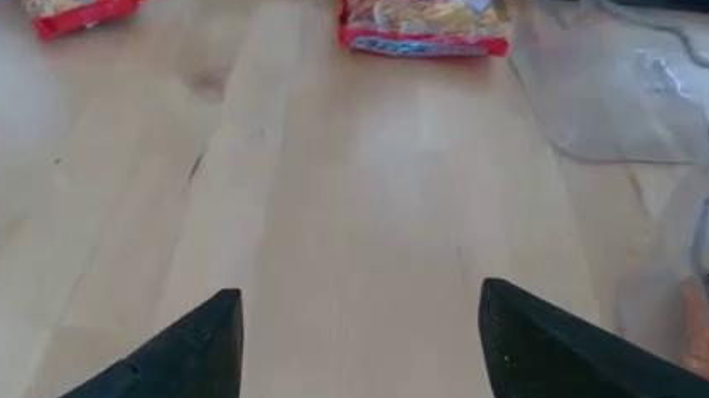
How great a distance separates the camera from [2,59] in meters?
0.40

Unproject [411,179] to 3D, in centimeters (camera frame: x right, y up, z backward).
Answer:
(3.5, 1.2, -35.8)

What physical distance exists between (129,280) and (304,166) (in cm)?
13.3

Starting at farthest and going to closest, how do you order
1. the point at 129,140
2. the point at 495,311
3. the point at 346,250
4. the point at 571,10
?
the point at 571,10 > the point at 129,140 > the point at 346,250 > the point at 495,311

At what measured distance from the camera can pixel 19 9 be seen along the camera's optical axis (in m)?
0.45

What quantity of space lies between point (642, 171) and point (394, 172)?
0.17 meters

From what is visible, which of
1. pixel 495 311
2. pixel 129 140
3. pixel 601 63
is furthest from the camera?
pixel 601 63

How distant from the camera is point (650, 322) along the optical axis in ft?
0.99

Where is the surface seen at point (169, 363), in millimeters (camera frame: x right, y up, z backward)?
(-25, -22, -71)

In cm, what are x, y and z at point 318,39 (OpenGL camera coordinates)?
(-3.2, 13.4, -46.5)

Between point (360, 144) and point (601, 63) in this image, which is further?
point (601, 63)

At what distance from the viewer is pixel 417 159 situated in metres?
0.37

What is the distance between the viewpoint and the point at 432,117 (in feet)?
1.33

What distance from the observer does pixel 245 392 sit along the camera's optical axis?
245 mm

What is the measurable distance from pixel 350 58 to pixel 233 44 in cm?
9.6

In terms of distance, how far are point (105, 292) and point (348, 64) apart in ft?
0.86

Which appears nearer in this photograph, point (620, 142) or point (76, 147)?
point (76, 147)

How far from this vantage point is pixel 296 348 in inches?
10.38

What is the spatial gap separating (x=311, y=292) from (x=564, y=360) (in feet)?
0.72

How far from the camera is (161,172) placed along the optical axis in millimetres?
335

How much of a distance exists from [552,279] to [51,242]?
282mm

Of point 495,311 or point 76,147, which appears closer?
point 495,311

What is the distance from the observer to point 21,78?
1.260ft
